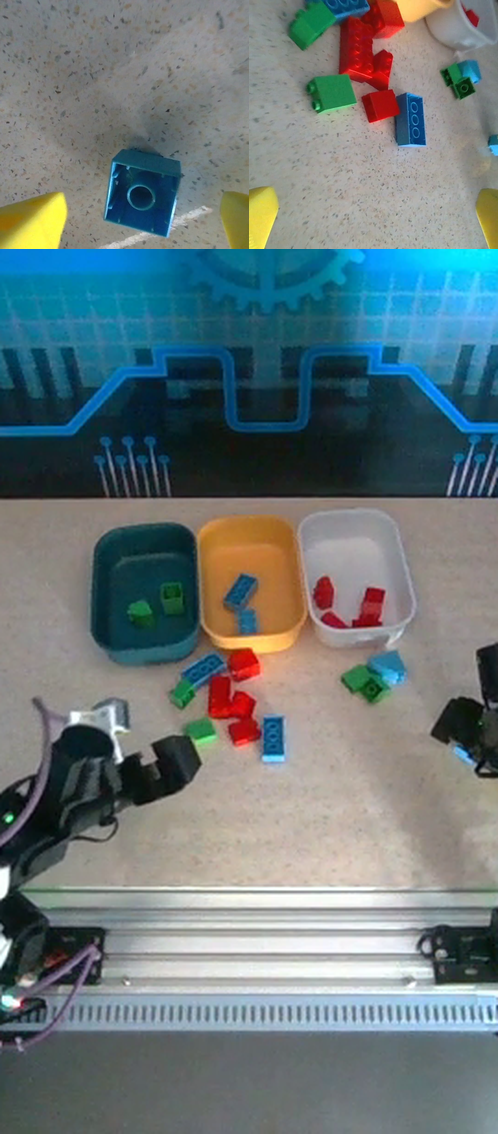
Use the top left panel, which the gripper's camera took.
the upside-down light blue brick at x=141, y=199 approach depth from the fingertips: 0.2in.
